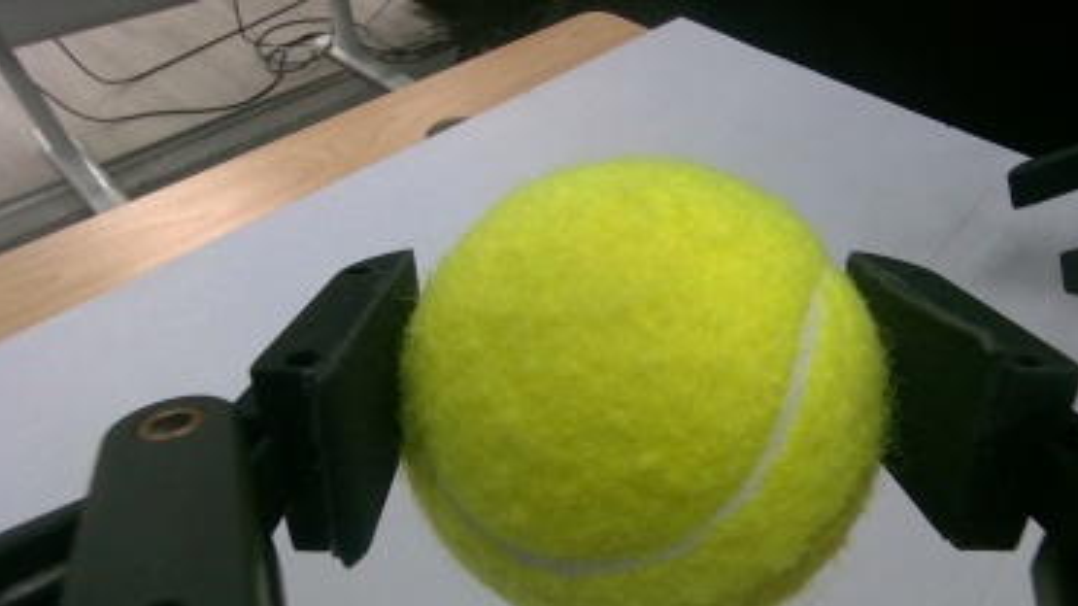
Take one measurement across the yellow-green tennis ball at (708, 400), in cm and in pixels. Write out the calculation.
Actual size ≈ 6.6 cm
Edge pixels: (406, 400), (884, 400)
Size in the image = 884 - 406 = 478 px
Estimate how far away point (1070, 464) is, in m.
0.074
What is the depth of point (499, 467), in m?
0.079
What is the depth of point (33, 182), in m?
1.451
